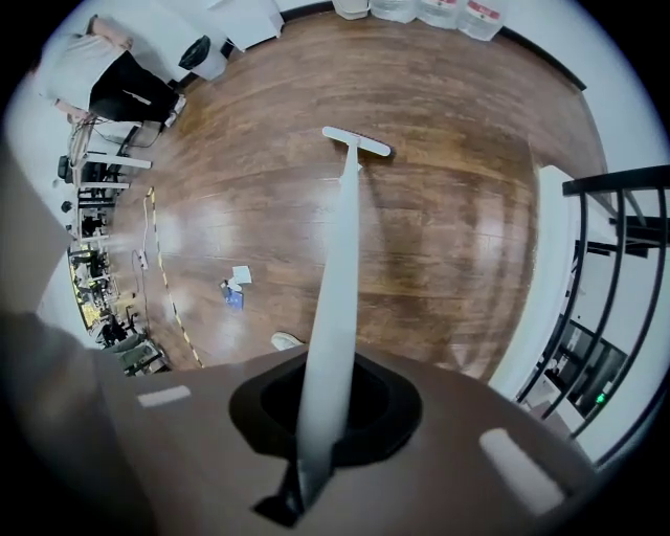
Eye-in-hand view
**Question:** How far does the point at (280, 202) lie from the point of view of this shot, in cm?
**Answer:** 61.7 centimetres.

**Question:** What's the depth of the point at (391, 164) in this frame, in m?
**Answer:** 0.504 metres.

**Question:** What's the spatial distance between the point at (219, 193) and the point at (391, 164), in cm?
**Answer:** 81.1 centimetres.

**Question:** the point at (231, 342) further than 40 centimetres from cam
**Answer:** Yes.

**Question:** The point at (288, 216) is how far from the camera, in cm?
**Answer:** 62.0 centimetres.

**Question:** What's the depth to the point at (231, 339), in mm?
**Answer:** 846 millimetres.

